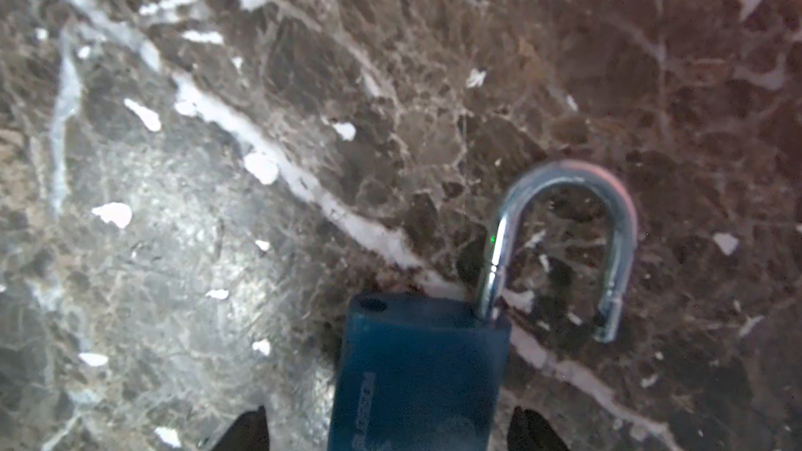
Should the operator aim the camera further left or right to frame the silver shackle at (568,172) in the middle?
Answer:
right
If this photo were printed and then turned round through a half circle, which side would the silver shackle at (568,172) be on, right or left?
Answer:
left
